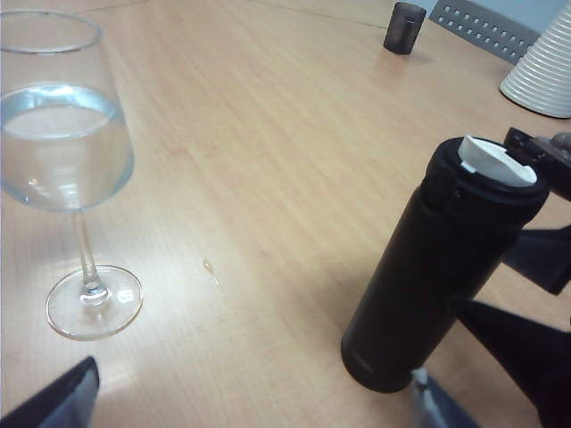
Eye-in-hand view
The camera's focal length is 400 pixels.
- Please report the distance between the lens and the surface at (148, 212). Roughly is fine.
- The camera is 17 in from the surface at (148, 212).
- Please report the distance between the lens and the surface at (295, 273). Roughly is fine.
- The camera is 16 in from the surface at (295, 273).
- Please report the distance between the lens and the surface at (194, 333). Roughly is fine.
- The camera is 13 in from the surface at (194, 333).
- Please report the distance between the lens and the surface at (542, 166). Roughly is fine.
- The camera is 9 in from the surface at (542, 166).
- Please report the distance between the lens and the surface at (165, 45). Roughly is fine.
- The camera is 30 in from the surface at (165, 45).
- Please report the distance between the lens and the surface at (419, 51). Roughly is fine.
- The camera is 40 in from the surface at (419, 51).
